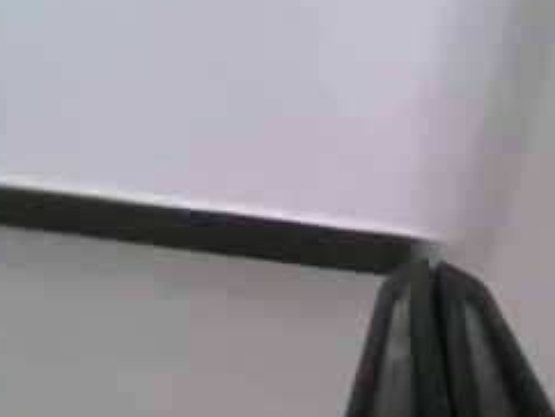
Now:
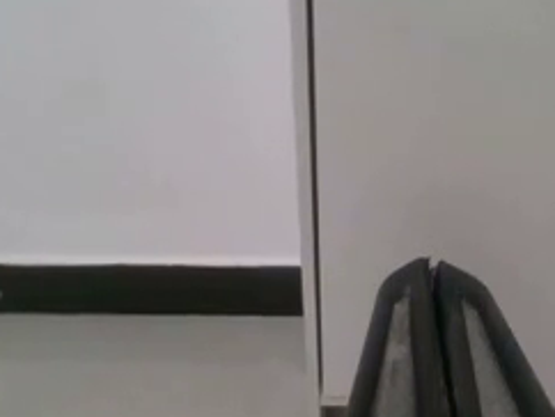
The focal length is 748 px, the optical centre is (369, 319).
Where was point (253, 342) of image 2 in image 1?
[361, 300]
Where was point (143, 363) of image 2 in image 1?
[257, 310]
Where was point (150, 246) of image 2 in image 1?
[273, 201]
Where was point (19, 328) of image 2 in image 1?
[141, 258]
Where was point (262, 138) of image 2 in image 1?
[400, 122]
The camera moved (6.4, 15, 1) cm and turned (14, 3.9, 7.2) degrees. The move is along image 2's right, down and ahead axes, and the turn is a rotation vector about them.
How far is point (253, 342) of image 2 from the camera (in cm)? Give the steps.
Same point in image 1: (361, 300)
Lens distortion: small
With the camera's turn undone = (361, 300) rotated by (-14, -3.9, -7.2) degrees = (318, 490)
Shift in y = 490 − 342 = 148 px
Pixels from centre = 490 − 319 = 171 px
Depth = (focal length × move down − pixels from centre × move ahead) ÷ shift = (748 × 15 − 171 × 1) ÷ 148 = (11220 − 171) ÷ 148 = 11049 ÷ 148 = 74.7 cm
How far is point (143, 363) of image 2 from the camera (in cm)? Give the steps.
Same point in image 1: (257, 310)
Lens distortion: small
With the camera's turn undone = (257, 310) rotated by (-14, -3.9, -7.2) degrees = (212, 515)
Shift in y = 515 − 363 = 152 px
Pixels from centre = 515 − 319 = 196 px
Depth = (focal length × move down − pixels from centre × move ahead) ÷ shift = (748 × 15 − 196 × 1) ÷ 152 = (11220 − 196) ÷ 152 = 11024 ÷ 152 = 72.5 cm
